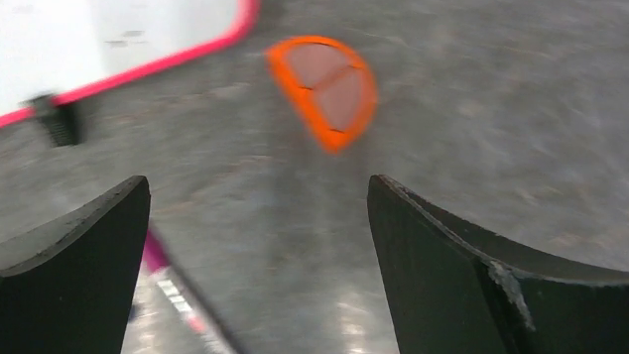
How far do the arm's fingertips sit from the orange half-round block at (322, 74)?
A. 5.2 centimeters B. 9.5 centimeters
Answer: B
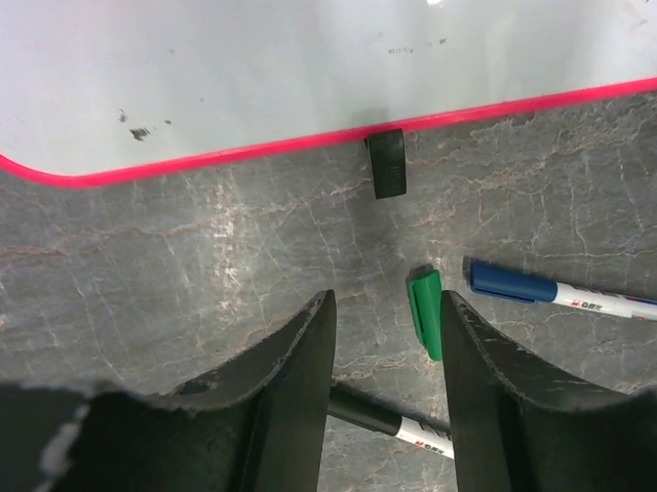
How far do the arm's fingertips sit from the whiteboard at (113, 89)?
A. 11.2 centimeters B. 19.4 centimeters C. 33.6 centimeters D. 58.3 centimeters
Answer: A
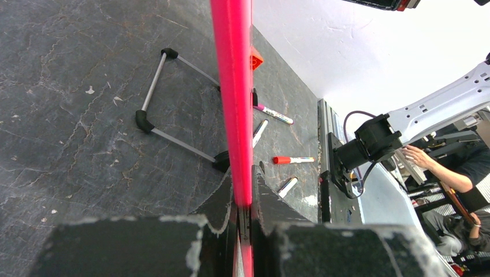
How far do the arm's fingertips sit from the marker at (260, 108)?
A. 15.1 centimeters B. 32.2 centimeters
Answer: B
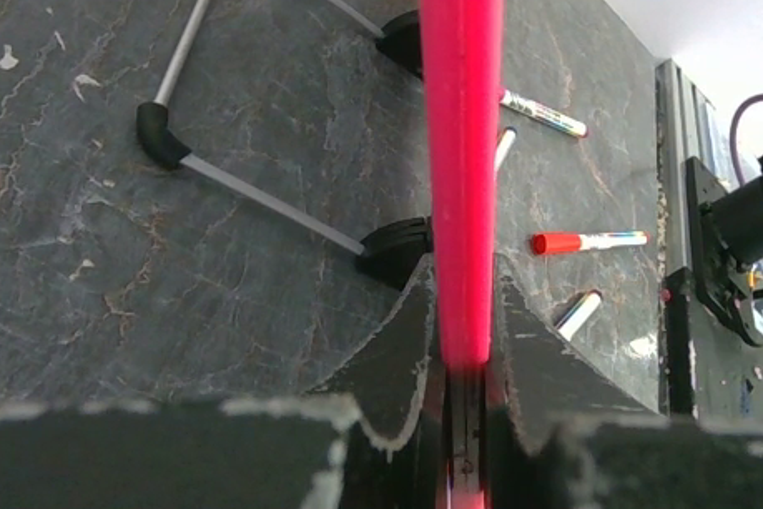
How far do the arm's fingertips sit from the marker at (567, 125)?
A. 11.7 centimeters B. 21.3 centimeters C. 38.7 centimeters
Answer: C
